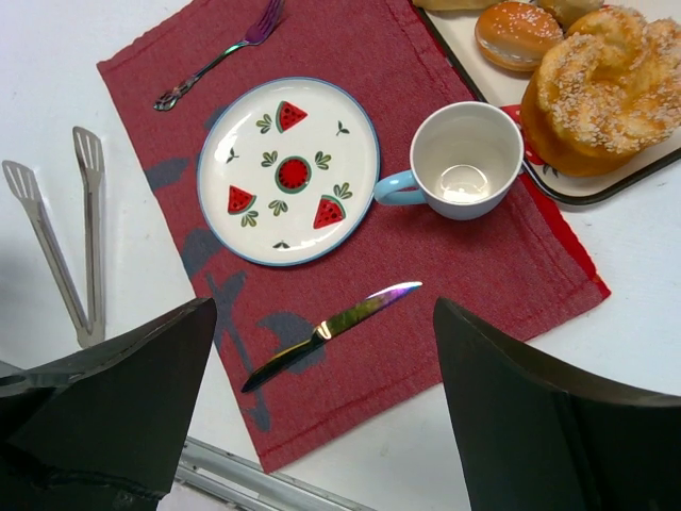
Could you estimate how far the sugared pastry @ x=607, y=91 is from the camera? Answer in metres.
Approximately 0.327 metres
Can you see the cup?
Yes
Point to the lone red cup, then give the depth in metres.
This image doesn't seem to have a lone red cup in it.
